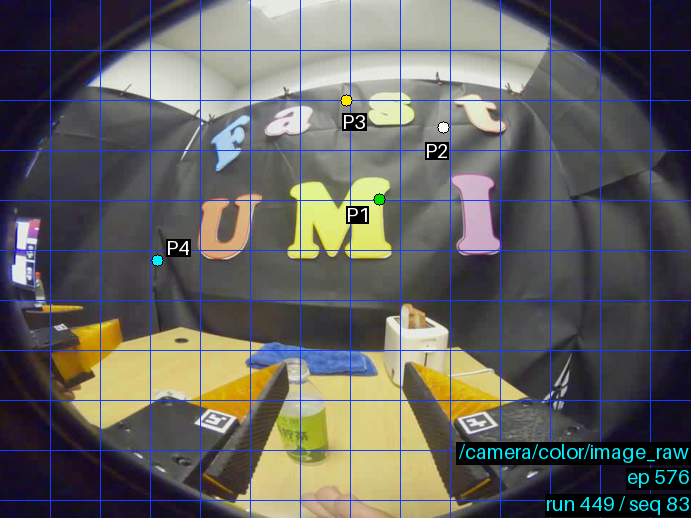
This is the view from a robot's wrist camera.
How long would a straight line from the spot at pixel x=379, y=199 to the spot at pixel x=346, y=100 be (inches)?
26.5
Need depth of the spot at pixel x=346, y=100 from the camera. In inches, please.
34.5
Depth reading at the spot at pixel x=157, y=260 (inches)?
37.7
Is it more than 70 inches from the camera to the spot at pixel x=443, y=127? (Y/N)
N.
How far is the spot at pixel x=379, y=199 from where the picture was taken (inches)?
29.9
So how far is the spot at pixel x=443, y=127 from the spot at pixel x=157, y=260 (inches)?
61.7
